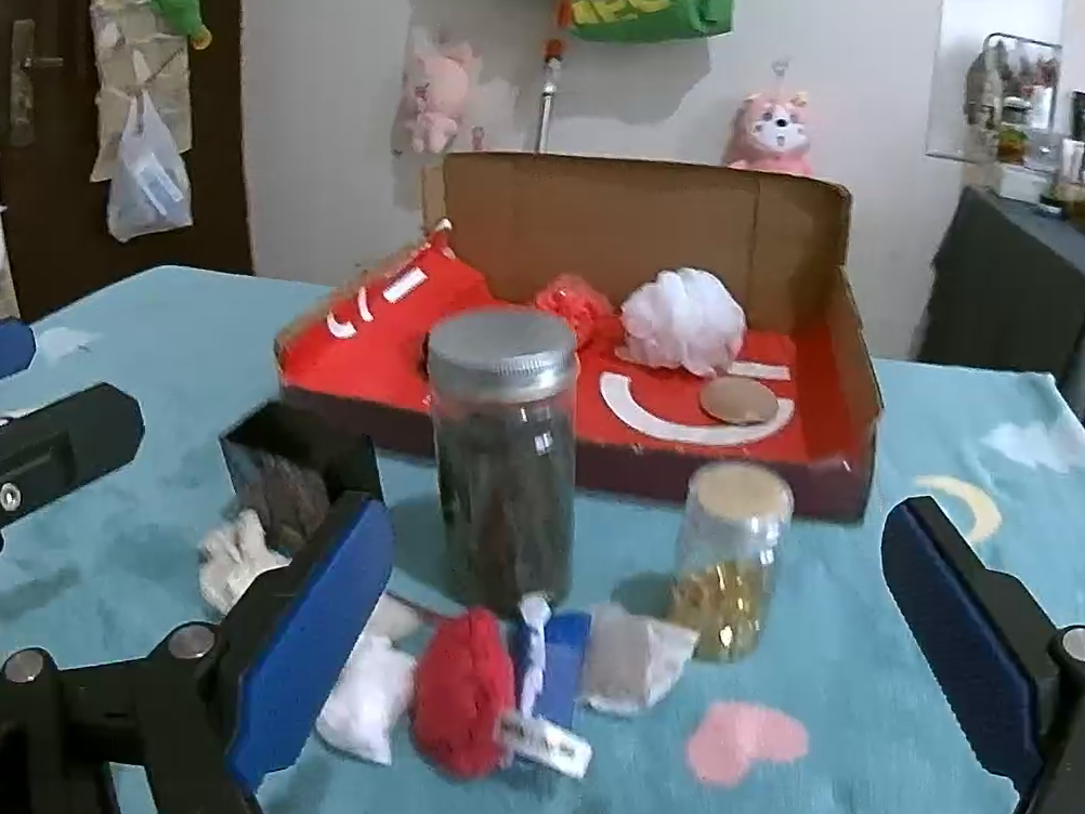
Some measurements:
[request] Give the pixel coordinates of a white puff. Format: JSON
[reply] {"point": [683, 306]}
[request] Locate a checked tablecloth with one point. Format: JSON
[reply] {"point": null}
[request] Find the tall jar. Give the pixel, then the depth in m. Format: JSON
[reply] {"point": [507, 463], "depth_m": 0.240}
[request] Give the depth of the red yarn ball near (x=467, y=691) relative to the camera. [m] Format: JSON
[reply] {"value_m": 0.196}
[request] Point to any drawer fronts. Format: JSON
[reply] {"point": null}
